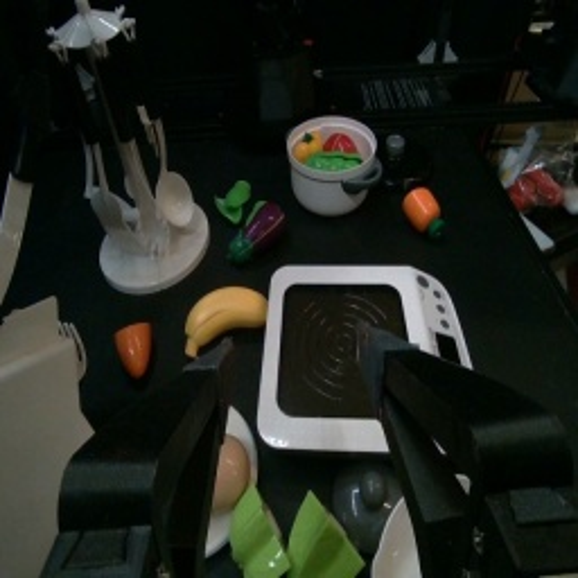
please estimate depth for the spot at (452, 174)
(Unit: cm) Answer: 49.3cm
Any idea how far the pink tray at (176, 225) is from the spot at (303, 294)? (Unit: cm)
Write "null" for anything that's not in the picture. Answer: null
Find the banana and give the pixel. Write "null" for anything that's not in the picture. Answer: (215, 317)
